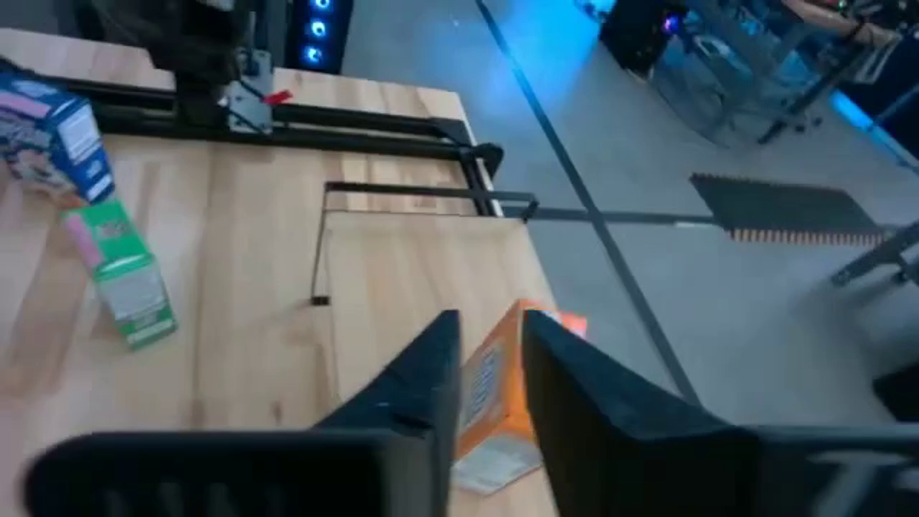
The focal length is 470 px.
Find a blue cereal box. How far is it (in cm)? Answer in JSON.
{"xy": [52, 151], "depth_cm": 43.2}
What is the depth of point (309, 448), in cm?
3.5
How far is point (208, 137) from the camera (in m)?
0.602
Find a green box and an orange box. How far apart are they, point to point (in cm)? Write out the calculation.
Green box: at (119, 259), depth ~ 34.6 cm
Orange box: at (498, 457), depth ~ 25.0 cm
Offset across the image ~ 29.4 cm
Depth offset = 34.6 - 25.0 = 9.6 cm
Total distance = sqrt(offset across the image**2 + depth offset**2) = sqrt(29.4**2 + 9.6**2) = 30.9 cm
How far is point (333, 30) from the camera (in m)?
1.917
